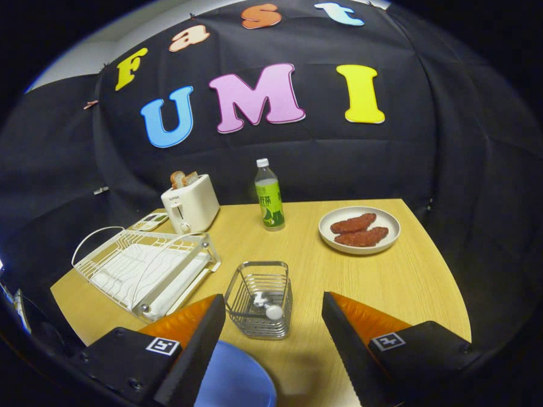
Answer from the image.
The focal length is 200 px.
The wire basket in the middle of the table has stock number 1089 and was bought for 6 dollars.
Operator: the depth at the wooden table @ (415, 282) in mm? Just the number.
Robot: 262
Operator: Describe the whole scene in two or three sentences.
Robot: A light wooden table stands in front of a black curtain decorated with large colourful letters. On it are a white appliance with bread in it, a bottle with a green label, a white wire rack, a small wire basket and a round dish holding two reddish-brown pieces of food. Two orange and black gripper fingers reach in from the bottom, with part of a blue round object between them.
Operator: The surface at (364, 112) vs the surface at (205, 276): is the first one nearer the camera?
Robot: No
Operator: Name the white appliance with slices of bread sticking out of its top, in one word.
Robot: Toaster
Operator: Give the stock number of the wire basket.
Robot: The wire basket's stock number is 1089.
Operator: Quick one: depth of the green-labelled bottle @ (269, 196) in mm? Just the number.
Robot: 496
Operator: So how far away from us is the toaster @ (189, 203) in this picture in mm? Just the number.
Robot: 545
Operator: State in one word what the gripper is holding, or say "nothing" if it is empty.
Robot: Nothing
